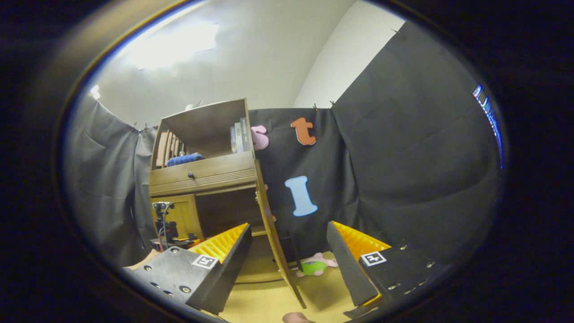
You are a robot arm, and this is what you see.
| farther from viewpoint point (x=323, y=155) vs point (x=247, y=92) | point (x=247, y=92) |
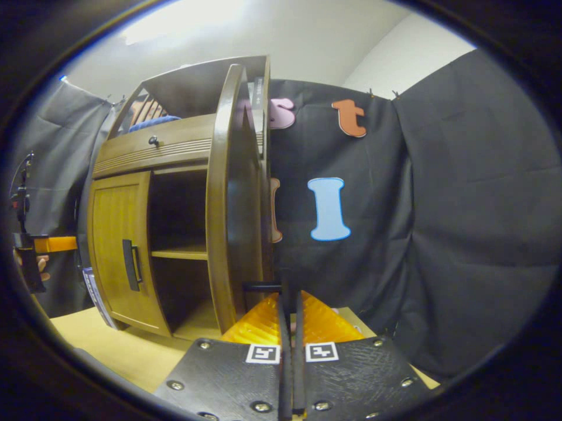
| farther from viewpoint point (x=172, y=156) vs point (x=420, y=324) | point (x=420, y=324) |
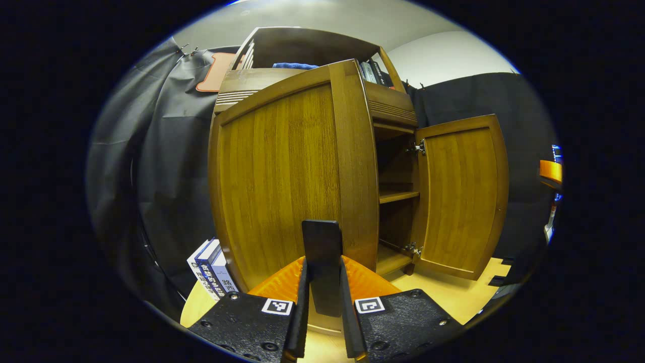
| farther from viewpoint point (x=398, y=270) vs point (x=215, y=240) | point (x=398, y=270) |
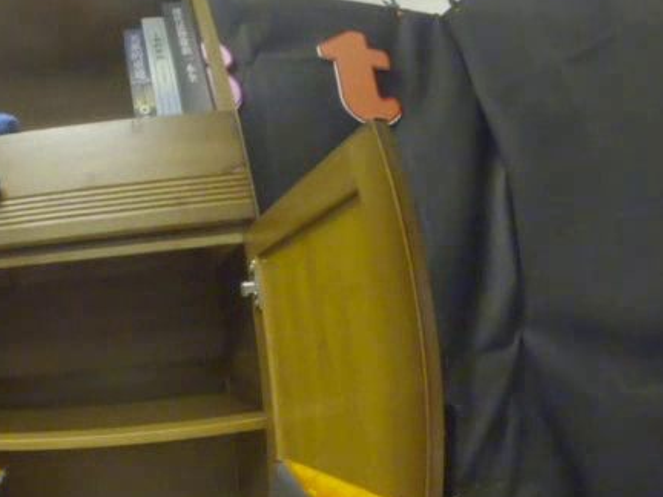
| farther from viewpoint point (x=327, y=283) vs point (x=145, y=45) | point (x=145, y=45) |
